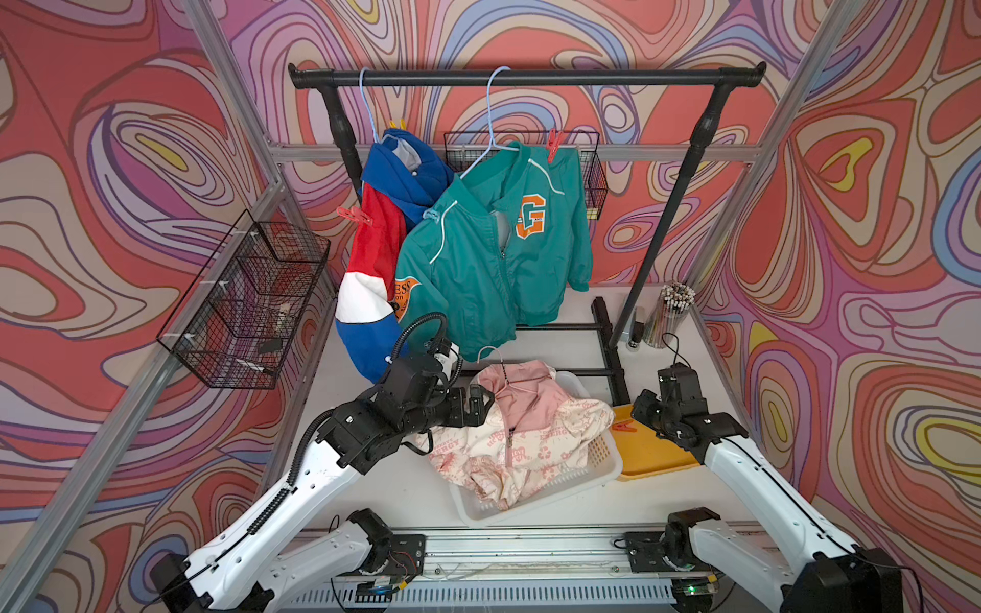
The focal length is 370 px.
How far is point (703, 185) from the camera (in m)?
1.01
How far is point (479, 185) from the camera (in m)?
0.64
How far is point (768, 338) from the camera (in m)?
0.91
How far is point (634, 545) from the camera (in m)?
0.76
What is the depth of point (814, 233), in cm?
77.8
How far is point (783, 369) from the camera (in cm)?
85.7
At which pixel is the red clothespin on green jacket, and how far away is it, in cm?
(554, 136), 91.1 cm
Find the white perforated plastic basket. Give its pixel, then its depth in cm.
(601, 464), 82.7 cm
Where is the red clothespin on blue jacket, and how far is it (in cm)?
(361, 216), 54.6 cm
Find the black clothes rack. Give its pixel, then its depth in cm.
(614, 337), 99.9 cm
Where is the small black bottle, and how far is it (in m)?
(637, 332), 1.051 m
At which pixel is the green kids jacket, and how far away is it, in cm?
(502, 248), 73.6 cm
